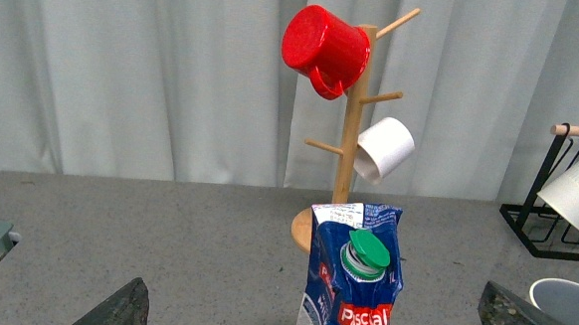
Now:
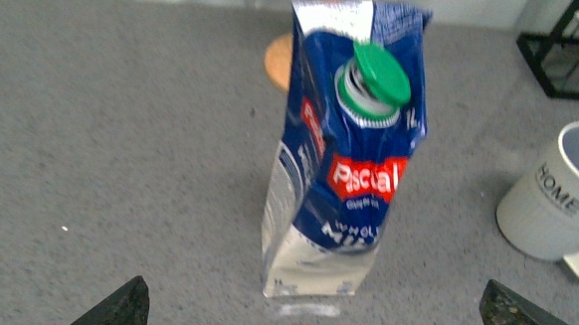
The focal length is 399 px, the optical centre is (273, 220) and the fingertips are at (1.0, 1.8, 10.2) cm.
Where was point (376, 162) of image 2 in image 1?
[371, 307]
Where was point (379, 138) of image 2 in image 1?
[372, 290]
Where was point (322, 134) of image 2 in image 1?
[332, 287]
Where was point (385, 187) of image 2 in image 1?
[379, 324]
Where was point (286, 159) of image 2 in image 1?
[308, 306]
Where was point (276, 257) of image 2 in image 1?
out of view
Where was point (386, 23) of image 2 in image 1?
[373, 217]
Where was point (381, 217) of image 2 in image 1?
out of view
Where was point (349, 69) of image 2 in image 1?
[348, 246]
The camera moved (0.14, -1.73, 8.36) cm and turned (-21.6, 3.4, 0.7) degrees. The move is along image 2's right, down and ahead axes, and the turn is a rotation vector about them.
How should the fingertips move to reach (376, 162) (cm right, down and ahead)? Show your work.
In image 1: (371, 307)
Lens distortion: small
Without the rotation = (371, 307) rotated by (21.6, -3.4, -0.7) degrees = (345, 153)
Disparity in x = 345 - 376 = -31 px
Pixels from centre = 345 - 273 = 72 px
Depth = (focal length × move right - pixels from centre × move ahead) / disparity = (399 × 0.14 - 72 × 8.36) / (-31) = (55.86 - 601.92) / (-31) = -546.06 / (-31) = 17.6 cm
Right of the camera = (x - centre x) × depth / focal length = (376 - 273) × 17.6 / 399 = 4.5 cm
Down from the camera = (y - centre y) × depth / focal length = (162 - 220) × 17.6 / 399 = -2.6 cm
Offset = (right, down, depth) - fingertips = (4.5, -2.6, 17.6) - (1.0, 1.8, 10.2) = (3.5, -4.4, 7.4) cm
Between the fingers? no
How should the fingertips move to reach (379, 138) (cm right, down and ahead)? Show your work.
In image 1: (372, 290)
Lens distortion: small
Without the rotation = (372, 290) rotated by (21.6, -3.4, -0.7) degrees = (347, 137)
Disparity in x = 347 - 379 = -32 px
Pixels from centre = 347 - 273 = 74 px
Depth = (focal length × move right - pixels from centre × move ahead) / disparity = (399 × 0.14 - 74 × 8.36) / (-32) = (55.86 - 618.64) / (-32) = -562.78 / (-32) = 17.6 cm
Right of the camera = (x - centre x) × depth / focal length = (379 - 273) × 17.6 / 399 = 4.7 cm
Down from the camera = (y - centre y) × depth / focal length = (138 - 220) × 17.6 / 399 = -3.6 cm
Offset = (right, down, depth) - fingertips = (4.7, -3.6, 17.6) - (1.0, 1.8, 10.2) = (3.7, -5.4, 7.4) cm
Between the fingers? no
